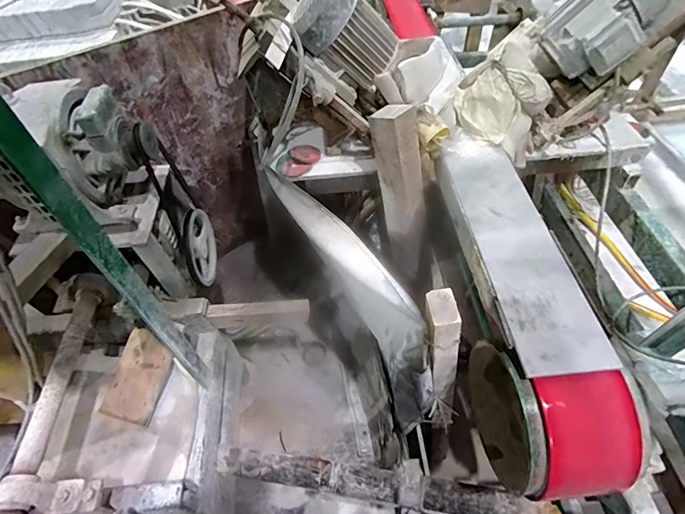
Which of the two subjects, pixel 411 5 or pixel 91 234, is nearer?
pixel 91 234

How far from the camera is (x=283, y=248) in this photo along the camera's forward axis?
180.6 centimetres

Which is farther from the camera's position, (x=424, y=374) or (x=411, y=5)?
(x=411, y=5)

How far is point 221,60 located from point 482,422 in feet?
3.852

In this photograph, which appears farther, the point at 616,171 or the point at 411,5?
the point at 411,5

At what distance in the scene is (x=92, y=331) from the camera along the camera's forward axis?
3.319ft

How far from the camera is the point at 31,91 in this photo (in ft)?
2.481

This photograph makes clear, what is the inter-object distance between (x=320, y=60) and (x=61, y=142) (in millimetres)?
540

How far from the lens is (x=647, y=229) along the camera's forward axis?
1.129 m

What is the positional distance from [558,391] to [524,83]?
69.7 cm

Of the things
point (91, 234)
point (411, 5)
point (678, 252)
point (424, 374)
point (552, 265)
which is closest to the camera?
point (91, 234)

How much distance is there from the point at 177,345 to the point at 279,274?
972 mm

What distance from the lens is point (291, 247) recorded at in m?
1.802

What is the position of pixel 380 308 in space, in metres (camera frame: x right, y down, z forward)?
(0.111, 0.148, 1.113)

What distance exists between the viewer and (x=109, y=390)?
36.34 inches

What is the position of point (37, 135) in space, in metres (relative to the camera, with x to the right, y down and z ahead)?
(-0.521, -0.208, 0.663)

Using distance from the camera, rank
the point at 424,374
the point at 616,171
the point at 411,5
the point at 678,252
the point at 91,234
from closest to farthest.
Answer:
the point at 91,234, the point at 424,374, the point at 678,252, the point at 616,171, the point at 411,5

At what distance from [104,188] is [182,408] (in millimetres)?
533

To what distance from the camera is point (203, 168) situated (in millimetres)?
1355

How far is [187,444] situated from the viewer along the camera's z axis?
892 mm

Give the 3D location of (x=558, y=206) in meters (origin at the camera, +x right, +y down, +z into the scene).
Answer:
(0.909, -0.213, 1.622)

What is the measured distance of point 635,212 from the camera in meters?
1.172

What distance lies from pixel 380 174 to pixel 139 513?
2.876 feet
